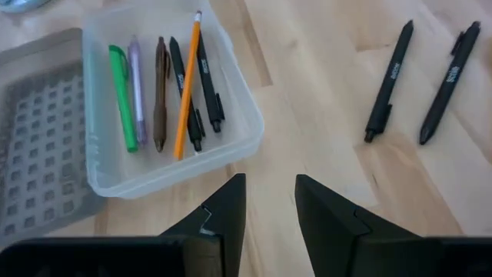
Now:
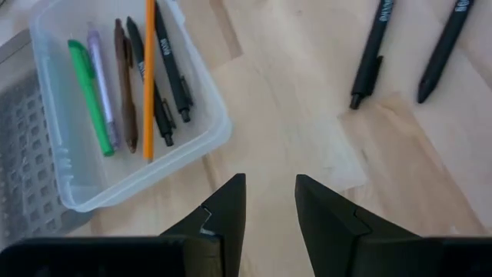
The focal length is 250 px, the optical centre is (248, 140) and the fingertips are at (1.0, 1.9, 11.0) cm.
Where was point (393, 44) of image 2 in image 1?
[400, 97]
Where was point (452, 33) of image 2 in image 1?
[444, 97]
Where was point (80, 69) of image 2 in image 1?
[117, 70]
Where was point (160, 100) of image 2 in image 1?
[193, 109]
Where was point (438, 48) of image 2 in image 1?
[433, 106]
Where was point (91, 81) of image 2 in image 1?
[125, 82]
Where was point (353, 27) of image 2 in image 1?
[367, 80]
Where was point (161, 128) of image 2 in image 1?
[191, 134]
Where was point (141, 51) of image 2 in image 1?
[180, 66]
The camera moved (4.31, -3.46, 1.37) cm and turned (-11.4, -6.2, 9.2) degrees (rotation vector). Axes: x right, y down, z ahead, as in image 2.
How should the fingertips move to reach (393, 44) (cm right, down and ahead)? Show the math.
Same point in image 1: (400, 97)
Lens distortion: small
Corrected for the turn = (400, 97) rotated by (11.4, 6.2, -9.2) degrees = (438, 7)
Parallax in x = 438 - 393 = 45 px
Pixels from centre = 438 - 248 = 190 px
Depth = (focal length * move right - pixels from centre * move ahead) / parallax = (250 * 4.31 - 190 * 1.37) / 45 = (1077.5 - 260.3) / 45 = 817.2 / 45 = 18.2 cm
Right of the camera ~ 10.7 cm
Down from the camera ~ -7.1 cm
From the fingertips = (right, down, depth) - fingertips = (10.7, -7.1, 18.2) - (1.0, 1.9, 11.0) = (9.7, -9.0, 7.2) cm
Between the fingers? no
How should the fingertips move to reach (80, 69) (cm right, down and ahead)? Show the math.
Same point in image 1: (117, 70)
Lens distortion: small
Corrected for the turn = (117, 70) rotated by (11.4, 6.2, -9.2) degrees = (129, 39)
Parallax in x = 129 - 80 = 49 px
Pixels from centre = 129 - 248 = -119 px
Depth = (focal length * move right - pixels from centre * move ahead) / parallax = (250 * 4.31 - (-119) * 1.37) / 49 = (1077.5 - (-163.03)) / 49 = 1240.53 / 49 = 25.3 cm
Right of the camera ~ -17.2 cm
Down from the camera ~ -7.3 cm
From the fingertips = (right, down, depth) - fingertips = (-17.2, -7.3, 25.3) - (1.0, 1.9, 11.0) = (-18.2, -9.2, 14.3) cm
Between the fingers? no
